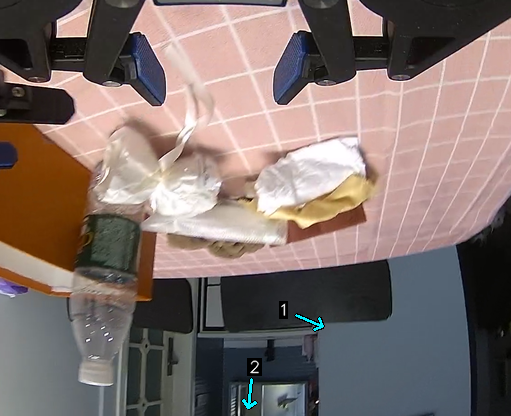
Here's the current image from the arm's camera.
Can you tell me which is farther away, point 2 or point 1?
Point 2

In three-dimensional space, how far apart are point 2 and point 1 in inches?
~41.9 in

